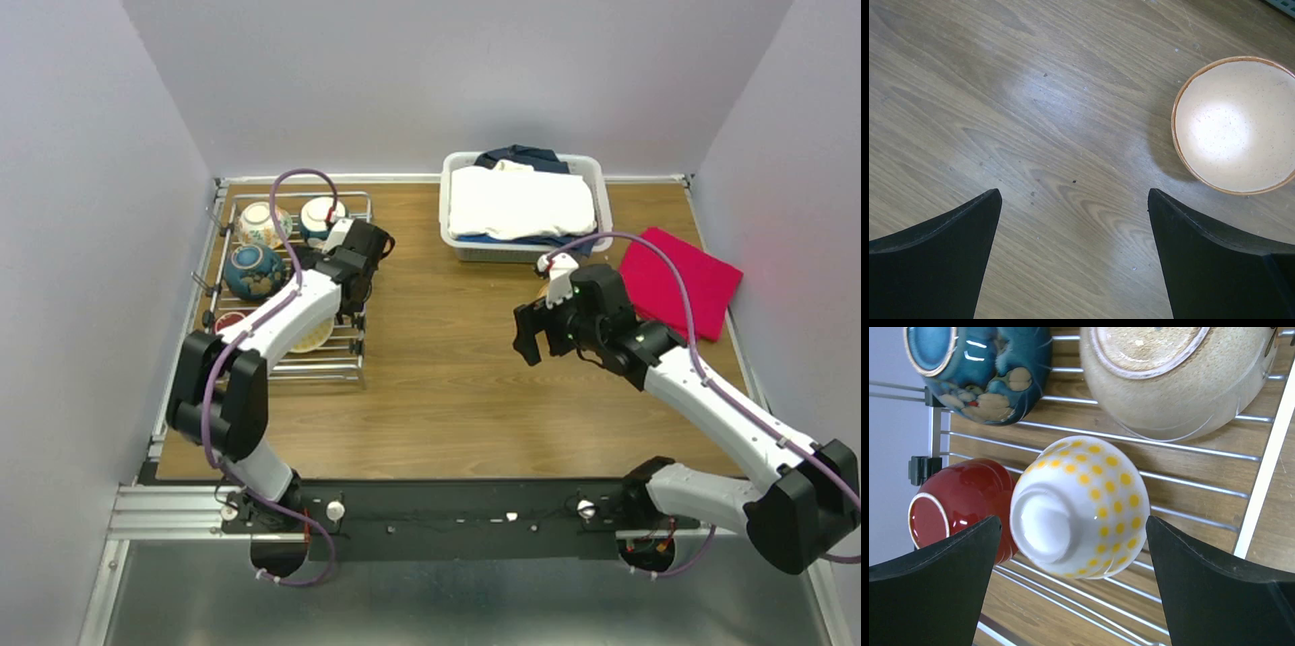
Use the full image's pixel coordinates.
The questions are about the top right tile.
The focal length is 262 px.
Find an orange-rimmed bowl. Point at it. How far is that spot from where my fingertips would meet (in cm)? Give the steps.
Where the fingertips would meet: at (1073, 195), depth: about 14.9 cm
Orange-rimmed bowl: at (1235, 127), depth: about 25.9 cm
Ahead = object depth - fingertip depth = 25.9 - 14.9 = 11.0 cm
Right of the fingertips: about 15.7 cm
Down from the fingertips: about -5.3 cm
Distance = sqrt(ahead^2 + right^2 + down^2) = sqrt(11.0^2 + 15.7^2 + (-5.3)^2) = 19.9 cm
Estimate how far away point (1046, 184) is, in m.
0.286
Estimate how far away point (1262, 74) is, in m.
0.214
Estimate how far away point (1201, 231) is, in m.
0.084
